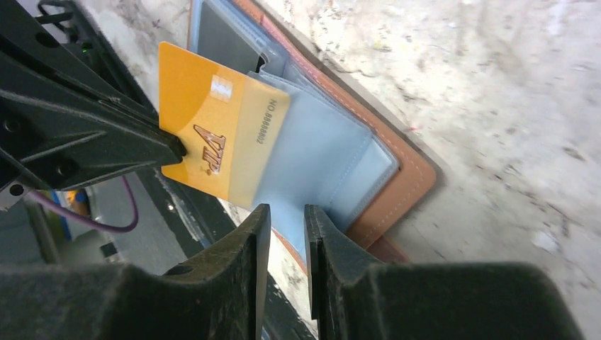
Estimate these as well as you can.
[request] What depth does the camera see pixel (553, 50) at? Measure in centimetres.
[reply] It's about 7.6 cm away.
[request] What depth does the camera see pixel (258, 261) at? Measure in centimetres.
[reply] It's about 10.6 cm away.
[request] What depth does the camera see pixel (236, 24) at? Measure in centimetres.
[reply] It's about 14.3 cm away.
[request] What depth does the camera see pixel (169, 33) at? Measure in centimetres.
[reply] It's about 21.5 cm away.
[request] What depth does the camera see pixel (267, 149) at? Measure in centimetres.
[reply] It's about 14.1 cm away.
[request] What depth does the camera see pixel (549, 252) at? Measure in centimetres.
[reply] It's about 8.9 cm away.
